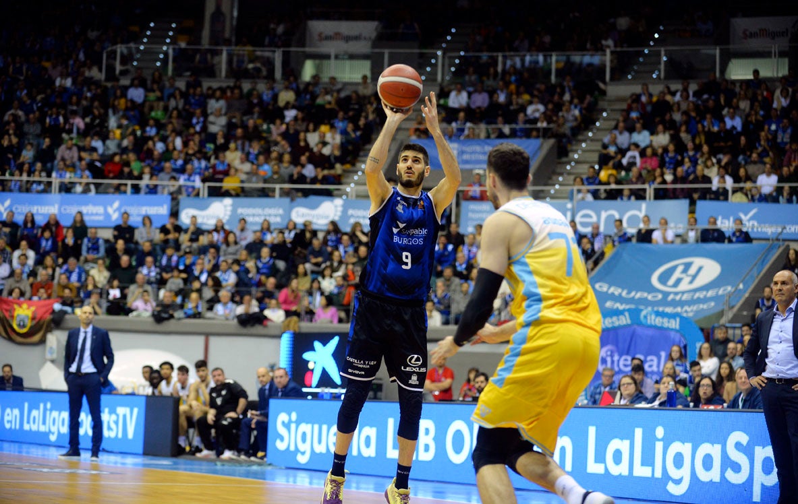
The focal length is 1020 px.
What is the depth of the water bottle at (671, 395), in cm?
1235.2
